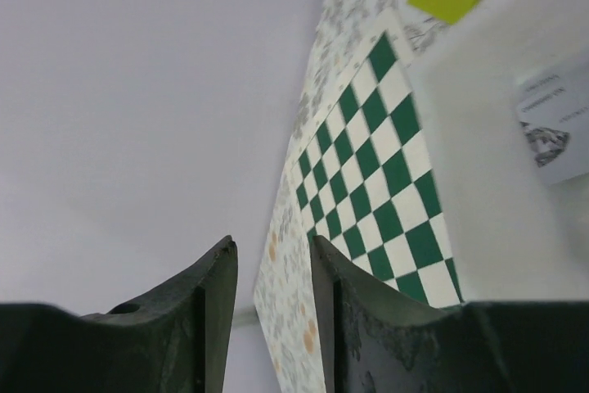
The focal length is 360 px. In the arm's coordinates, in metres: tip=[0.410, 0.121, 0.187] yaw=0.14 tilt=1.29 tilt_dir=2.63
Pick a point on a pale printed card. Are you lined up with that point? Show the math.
Pale printed card: at (572, 115)
Where the gripper would land if lowered vertically: (502, 212)
Gap right in the image ≈ -0.001 m
Gap up in the image ≈ 0.052 m
Image right, in the arm's axes = (cos(yaw), sin(yaw)) = (cos(0.14), sin(0.14)) = (0.990, 0.140)
Image up, in the arm's axes = (-sin(yaw), cos(yaw)) = (-0.140, 0.990)
Move = gap right × image right + gap up × image up = -0.001 × (0.990, 0.140) + 0.052 × (-0.140, 0.990) = (-0.008, 0.051) m
Target = tip + move = (0.410, 0.121) + (-0.008, 0.051) = (0.402, 0.172) m
Distance to move = √((-0.008)² + 0.051²) = 0.052 m
Lined up (within 0.02 m)? 0.052 ≥ 0.02, so no
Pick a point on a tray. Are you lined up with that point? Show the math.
Tray: at (482, 164)
Where the gripper would land if lowered vertically: (502, 212)
Gap right in the image ≈ -0.014 m
Gap up in the image ≈ 0.024 m
Image right, in the arm's axes = (cos(yaw), sin(yaw)) = (cos(0.14), sin(0.14)) = (0.990, 0.140)
Image up, in the arm's axes = (-sin(yaw), cos(yaw)) = (-0.140, 0.990)
Move = gap right × image right + gap up × image up = -0.014 × (0.990, 0.140) + 0.024 × (-0.140, 0.990) = (-0.017, 0.022) m
Target = tip + move = (0.410, 0.121) + (-0.017, 0.022) = (0.393, 0.143) m
Distance to move = √((-0.017)² + 0.022²) = 0.028 m
Lined up (within 0.02 m)? 0.028 ≥ 0.02, so no
